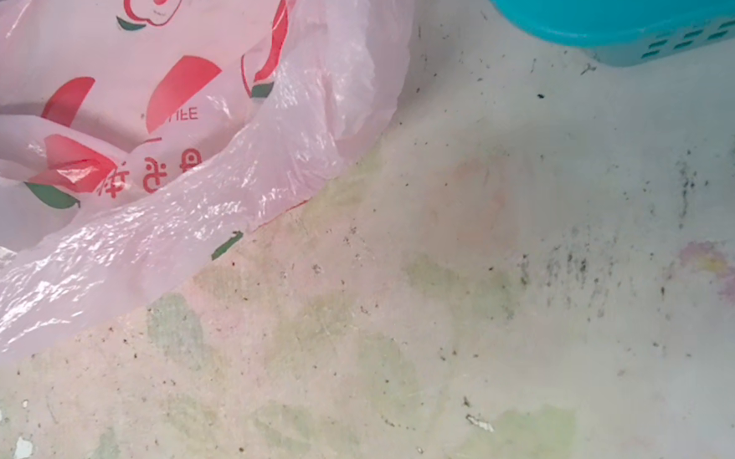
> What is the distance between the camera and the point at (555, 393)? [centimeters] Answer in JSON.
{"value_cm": 23.4}
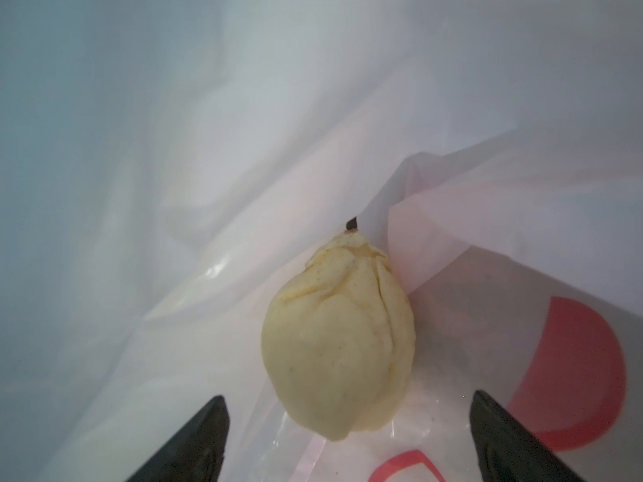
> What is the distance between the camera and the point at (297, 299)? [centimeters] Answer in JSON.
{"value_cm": 11.5}
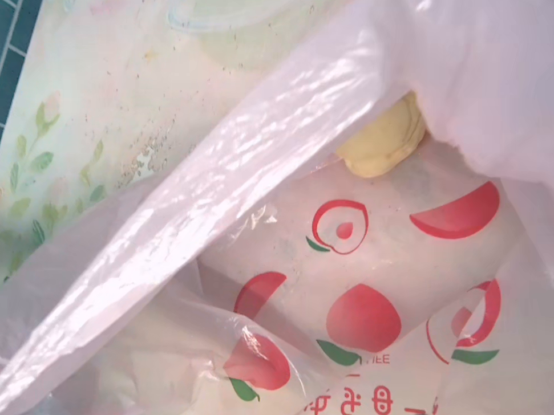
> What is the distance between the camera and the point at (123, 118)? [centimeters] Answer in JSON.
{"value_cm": 48.9}
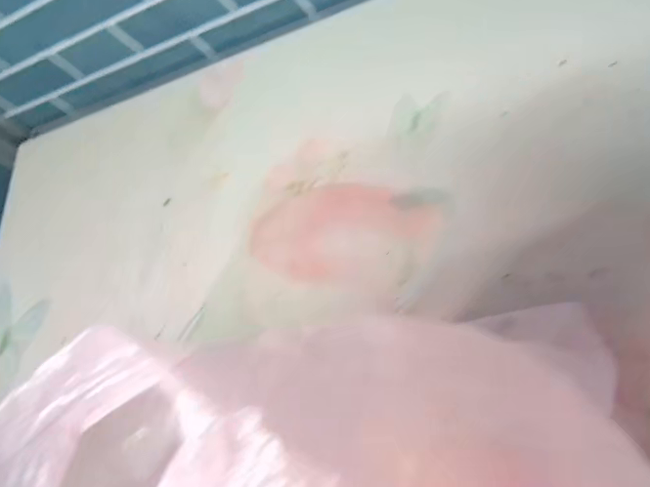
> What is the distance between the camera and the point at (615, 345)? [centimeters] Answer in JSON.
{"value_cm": 33.9}
